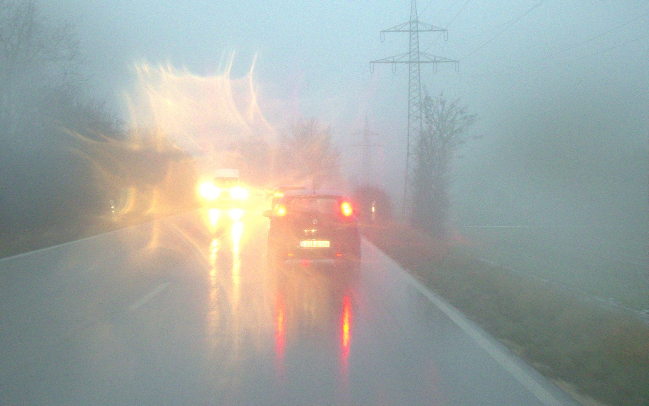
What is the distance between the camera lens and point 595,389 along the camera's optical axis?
348 inches

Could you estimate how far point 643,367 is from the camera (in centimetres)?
966

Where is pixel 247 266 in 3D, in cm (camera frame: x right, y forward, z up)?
(-125, 1950, -114)

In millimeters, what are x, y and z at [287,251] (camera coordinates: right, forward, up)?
(-591, 19528, -884)

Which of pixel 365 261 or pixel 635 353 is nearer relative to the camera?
pixel 635 353

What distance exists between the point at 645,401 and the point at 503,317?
205 inches

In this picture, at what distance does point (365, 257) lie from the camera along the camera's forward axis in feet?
64.0

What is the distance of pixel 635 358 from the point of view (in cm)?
1013

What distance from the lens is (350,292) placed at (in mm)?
19593

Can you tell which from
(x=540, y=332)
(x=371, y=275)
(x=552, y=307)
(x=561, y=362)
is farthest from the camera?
(x=371, y=275)

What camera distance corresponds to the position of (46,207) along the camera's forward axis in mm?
55489

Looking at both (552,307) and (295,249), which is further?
(295,249)

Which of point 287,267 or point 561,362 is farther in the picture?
point 287,267

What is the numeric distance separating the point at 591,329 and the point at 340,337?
7.85m

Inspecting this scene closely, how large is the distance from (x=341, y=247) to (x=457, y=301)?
4.07m

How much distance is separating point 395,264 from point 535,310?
19.5 ft

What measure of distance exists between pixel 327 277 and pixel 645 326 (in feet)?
27.8

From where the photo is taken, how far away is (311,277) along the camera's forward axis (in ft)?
64.2

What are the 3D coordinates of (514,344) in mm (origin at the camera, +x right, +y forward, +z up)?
(1891, 11422, -1421)

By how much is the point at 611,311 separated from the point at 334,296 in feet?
23.0

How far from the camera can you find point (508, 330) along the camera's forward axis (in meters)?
12.2

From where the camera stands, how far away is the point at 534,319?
43.8 feet

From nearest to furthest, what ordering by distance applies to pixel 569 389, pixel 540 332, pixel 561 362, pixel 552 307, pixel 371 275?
pixel 569 389, pixel 561 362, pixel 540 332, pixel 552 307, pixel 371 275
